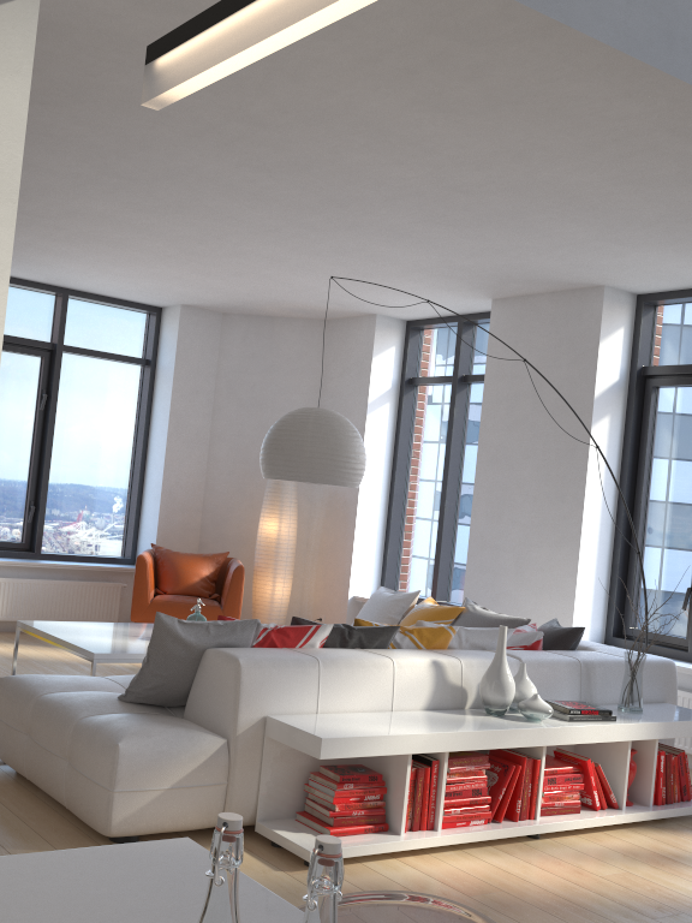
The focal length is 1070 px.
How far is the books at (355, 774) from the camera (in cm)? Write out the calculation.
Endpoints: (319, 772), (382, 776)
Physical size ≈ 25.5 cm
Size in pixels = √((382 - 319)² + (776 - 772)²) = 63 px
Distance from the camera = focal length · physical size / size in pixels = 1070 · 25.5 / 63 = 433.1 cm
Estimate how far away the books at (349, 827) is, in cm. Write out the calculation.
Endpoints: (296, 820), (386, 831)
Physical size ≈ 36.9 cm
Size in pixels = √((386 - 296)² + (831 - 820)²) = 91 px
Distance from the camera = focal length · physical size / size in pixels = 1070 · 36.9 / 91 = 433.9 cm
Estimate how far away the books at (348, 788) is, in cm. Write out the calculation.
Endpoints: (307, 784), (384, 794)
Physical size ≈ 31.5 cm
Size in pixels = √((384 - 307)² + (794 - 784)²) = 78 px
Distance from the camera = focal length · physical size / size in pixels = 1070 · 31.5 / 78 = 432.1 cm
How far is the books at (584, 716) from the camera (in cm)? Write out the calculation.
Endpoints: (552, 716), (616, 716)
Physical size ≈ 29.5 cm
Size in pixels = 616 - 552 = 64 px
Distance from the camera = focal length · physical size / size in pixels = 1070 · 29.5 / 64 = 493.2 cm
